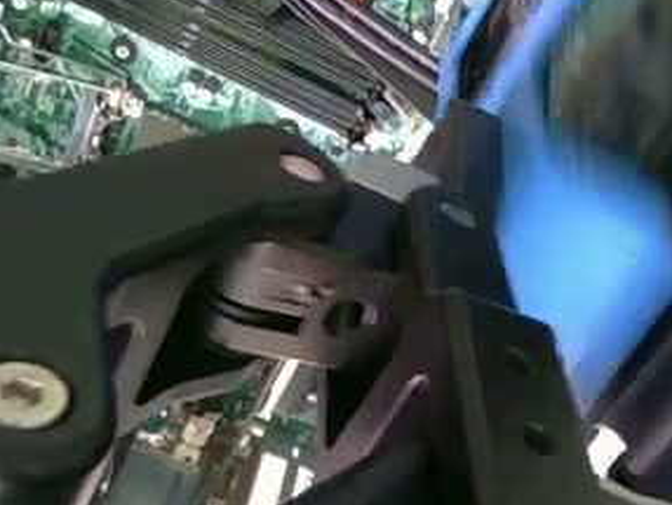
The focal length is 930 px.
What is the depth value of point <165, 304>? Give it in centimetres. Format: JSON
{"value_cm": 9.6}

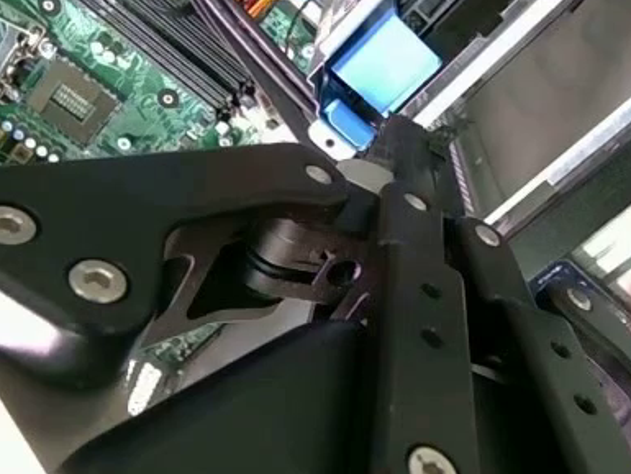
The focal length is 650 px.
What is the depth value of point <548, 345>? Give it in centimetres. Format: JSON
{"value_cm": 9.3}

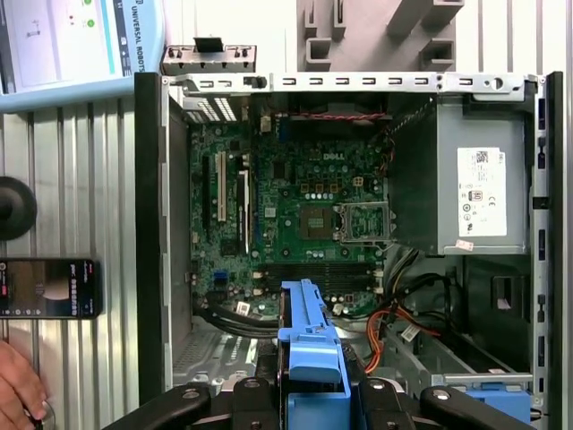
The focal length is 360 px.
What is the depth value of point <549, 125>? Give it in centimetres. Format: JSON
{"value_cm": 29.9}

